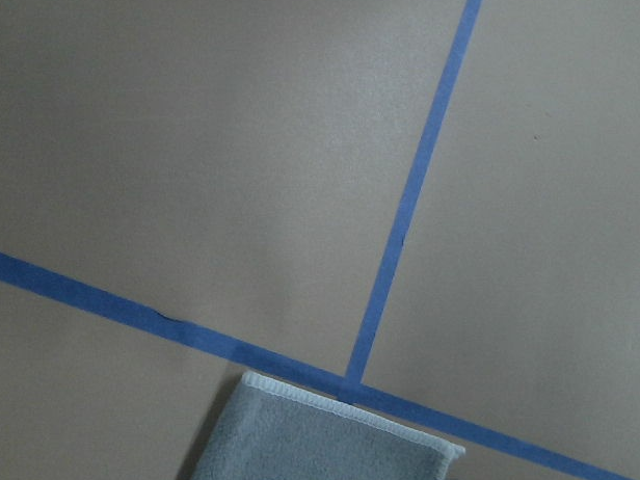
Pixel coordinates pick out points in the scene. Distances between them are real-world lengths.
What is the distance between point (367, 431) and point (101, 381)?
0.424ft

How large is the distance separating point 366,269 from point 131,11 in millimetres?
162

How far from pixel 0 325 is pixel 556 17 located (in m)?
0.36

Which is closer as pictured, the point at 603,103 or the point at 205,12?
the point at 205,12

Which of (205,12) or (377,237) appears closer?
(205,12)

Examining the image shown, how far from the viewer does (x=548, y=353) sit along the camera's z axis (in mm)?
300

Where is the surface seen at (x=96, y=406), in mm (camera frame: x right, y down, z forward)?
(-91, 68, 197)

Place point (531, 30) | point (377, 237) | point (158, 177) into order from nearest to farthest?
point (158, 177) → point (377, 237) → point (531, 30)

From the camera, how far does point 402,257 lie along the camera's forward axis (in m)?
0.26

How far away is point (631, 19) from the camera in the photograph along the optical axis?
355 millimetres

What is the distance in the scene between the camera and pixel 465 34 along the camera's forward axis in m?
0.29

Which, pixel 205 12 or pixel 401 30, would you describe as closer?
pixel 205 12

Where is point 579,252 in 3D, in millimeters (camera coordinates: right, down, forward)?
(171, 9, 317)

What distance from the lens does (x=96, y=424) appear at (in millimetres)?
196

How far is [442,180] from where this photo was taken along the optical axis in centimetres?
27.5

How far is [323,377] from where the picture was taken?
0.778 feet

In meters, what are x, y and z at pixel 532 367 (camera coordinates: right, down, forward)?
(0.130, 0.078, 0.294)

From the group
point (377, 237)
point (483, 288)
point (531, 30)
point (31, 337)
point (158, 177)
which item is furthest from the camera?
point (531, 30)

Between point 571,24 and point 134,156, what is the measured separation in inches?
11.84

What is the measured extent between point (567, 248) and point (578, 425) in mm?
114

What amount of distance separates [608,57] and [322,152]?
9.50 inches

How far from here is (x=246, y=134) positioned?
0.756 feet

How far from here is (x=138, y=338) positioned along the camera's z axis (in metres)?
0.20
